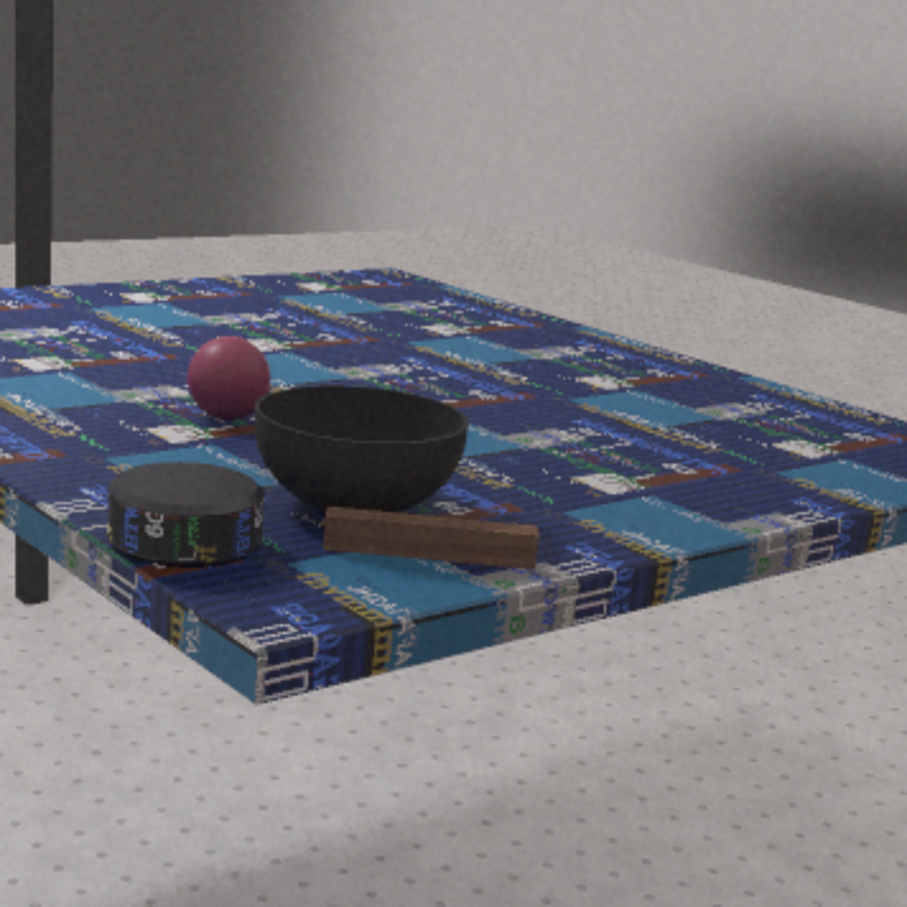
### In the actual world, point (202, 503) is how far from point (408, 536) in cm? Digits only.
12.0

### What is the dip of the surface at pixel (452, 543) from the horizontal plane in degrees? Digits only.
90

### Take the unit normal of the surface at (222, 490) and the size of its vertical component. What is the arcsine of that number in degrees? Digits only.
89

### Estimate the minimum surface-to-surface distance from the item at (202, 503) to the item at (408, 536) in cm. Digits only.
3.5

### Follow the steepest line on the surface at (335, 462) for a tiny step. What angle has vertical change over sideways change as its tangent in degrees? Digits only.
82

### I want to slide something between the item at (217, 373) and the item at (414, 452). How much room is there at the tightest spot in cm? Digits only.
10.6

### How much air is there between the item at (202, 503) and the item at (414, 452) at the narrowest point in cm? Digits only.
2.4

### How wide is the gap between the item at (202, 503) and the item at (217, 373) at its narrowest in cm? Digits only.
19.0

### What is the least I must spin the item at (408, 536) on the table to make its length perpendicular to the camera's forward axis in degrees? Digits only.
0

